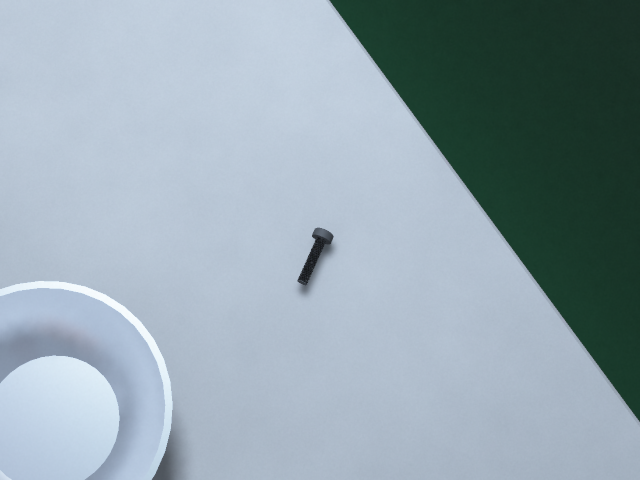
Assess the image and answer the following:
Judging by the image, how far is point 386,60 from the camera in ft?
3.49

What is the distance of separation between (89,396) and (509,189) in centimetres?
55.4

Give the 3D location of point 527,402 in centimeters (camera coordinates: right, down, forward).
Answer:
(9.1, 7.2, 49.3)

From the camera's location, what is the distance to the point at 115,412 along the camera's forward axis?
1.597ft

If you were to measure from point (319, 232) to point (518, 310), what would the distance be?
0.317ft

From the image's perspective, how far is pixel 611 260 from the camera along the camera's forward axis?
85.3cm

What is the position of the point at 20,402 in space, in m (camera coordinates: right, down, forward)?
(-0.131, 0.071, 0.488)

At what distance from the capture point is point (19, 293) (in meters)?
0.48

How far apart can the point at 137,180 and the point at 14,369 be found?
10.3 centimetres

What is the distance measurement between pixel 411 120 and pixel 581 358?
136 mm

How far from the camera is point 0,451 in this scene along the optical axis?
0.48 meters

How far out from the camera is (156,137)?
53.0 centimetres

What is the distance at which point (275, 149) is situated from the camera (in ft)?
1.74

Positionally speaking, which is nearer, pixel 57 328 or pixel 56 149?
pixel 57 328

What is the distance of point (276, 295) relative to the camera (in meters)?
0.51

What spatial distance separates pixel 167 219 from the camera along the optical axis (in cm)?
51.8

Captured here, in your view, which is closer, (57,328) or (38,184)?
(57,328)

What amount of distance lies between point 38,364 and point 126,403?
1.72 inches

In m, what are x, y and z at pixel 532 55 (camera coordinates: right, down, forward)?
(0.148, -0.128, 0.778)

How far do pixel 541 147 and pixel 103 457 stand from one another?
0.48 meters

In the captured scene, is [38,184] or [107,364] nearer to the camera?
[107,364]
